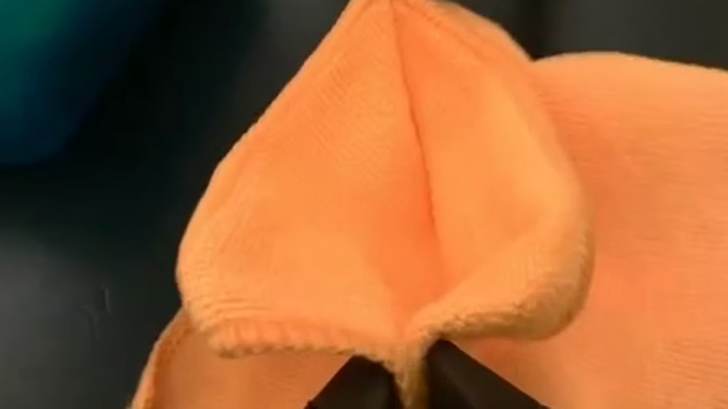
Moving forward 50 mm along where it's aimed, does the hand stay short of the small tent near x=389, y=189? No.
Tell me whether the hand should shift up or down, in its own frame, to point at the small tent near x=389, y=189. Up.
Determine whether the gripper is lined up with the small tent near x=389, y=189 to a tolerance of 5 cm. Yes.
